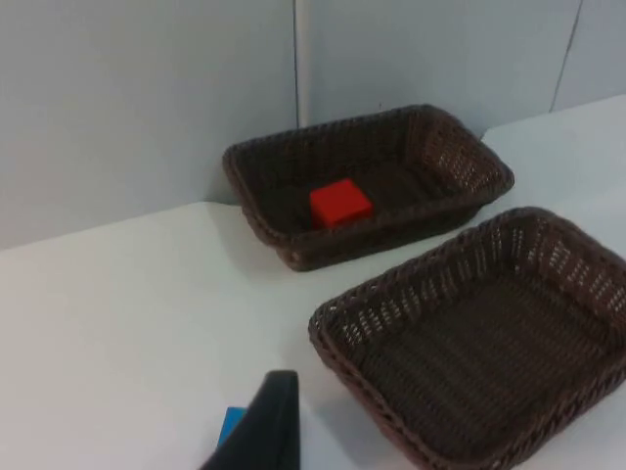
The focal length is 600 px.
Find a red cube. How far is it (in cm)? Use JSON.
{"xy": [340, 204], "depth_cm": 62.4}
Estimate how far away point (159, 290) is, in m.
0.620
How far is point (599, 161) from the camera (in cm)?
79.7
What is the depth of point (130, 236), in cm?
68.4
